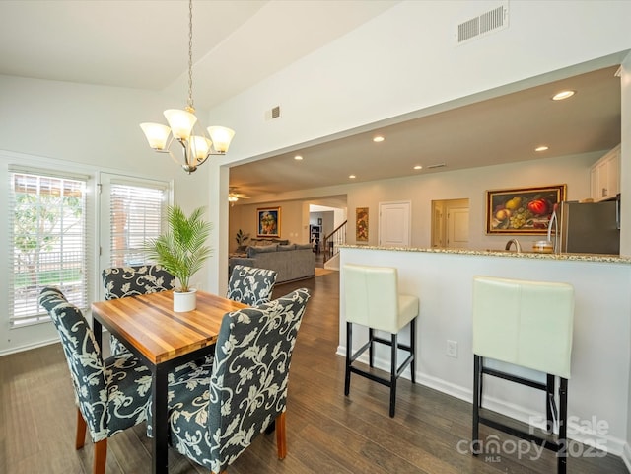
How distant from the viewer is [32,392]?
2025mm

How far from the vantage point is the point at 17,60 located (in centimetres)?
231

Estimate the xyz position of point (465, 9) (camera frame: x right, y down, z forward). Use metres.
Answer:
(1.05, -1.59, 1.76)

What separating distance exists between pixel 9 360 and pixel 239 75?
12.8ft

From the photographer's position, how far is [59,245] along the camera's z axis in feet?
9.52

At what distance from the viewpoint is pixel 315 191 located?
8414 millimetres

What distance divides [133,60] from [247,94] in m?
1.27

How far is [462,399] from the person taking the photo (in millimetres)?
2039

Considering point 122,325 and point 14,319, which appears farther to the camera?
point 14,319

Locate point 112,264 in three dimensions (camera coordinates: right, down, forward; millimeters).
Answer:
(-2622, 351, 3262)

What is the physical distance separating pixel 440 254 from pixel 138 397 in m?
2.31

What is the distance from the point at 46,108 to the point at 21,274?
181 centimetres

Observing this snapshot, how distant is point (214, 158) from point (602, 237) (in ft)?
16.1

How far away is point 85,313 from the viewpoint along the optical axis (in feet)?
10.2

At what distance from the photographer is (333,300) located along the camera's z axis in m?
4.84

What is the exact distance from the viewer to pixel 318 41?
2484mm

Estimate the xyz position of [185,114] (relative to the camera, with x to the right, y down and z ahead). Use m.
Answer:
(-0.92, -0.87, 1.79)

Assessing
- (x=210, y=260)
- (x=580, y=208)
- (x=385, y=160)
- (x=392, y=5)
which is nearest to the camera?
(x=392, y=5)

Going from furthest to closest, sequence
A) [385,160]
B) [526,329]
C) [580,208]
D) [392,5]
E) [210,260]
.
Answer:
1. [385,160]
2. [210,260]
3. [580,208]
4. [392,5]
5. [526,329]

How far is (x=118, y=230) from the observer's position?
330 cm

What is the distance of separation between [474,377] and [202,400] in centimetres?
162

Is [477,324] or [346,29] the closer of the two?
[477,324]
